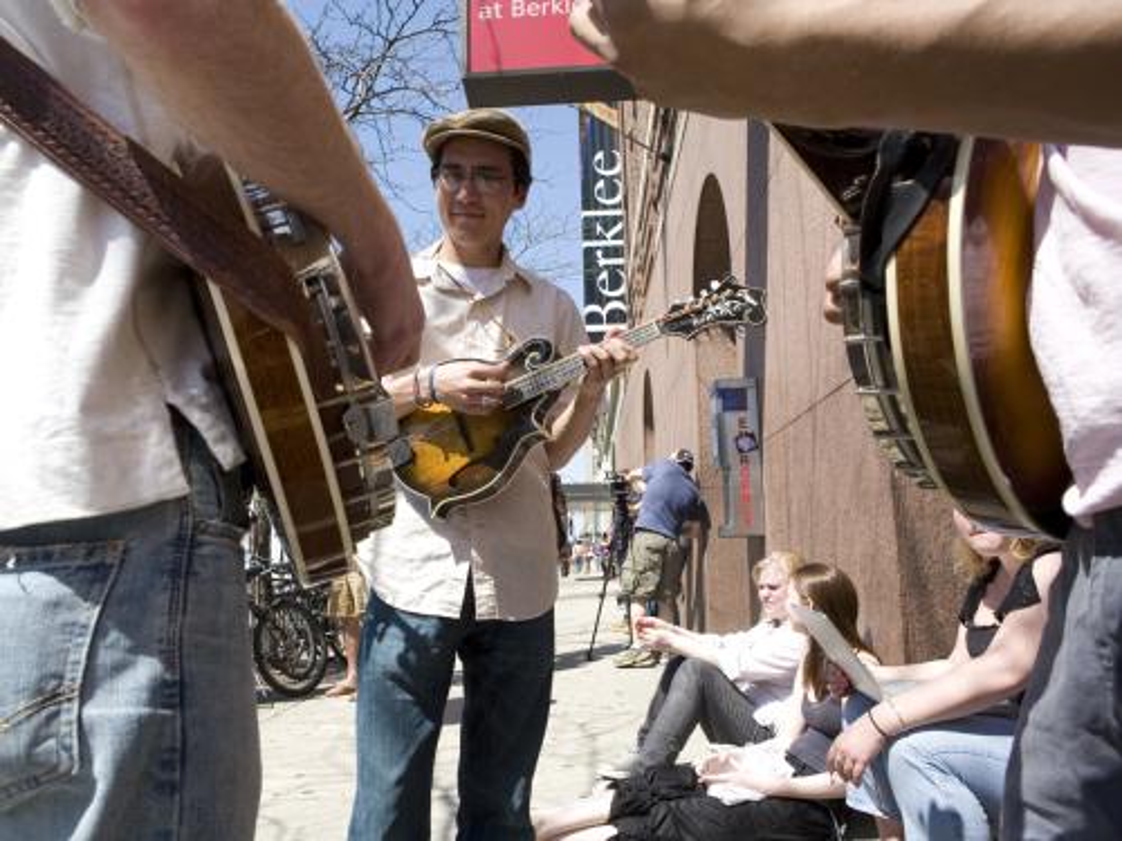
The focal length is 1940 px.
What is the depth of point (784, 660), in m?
4.771
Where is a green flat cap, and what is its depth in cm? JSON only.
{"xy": [476, 128], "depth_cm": 359.8}
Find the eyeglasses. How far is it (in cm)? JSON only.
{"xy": [476, 180], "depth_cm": 362.5}
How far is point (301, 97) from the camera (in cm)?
220.0
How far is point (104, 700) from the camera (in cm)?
216.0
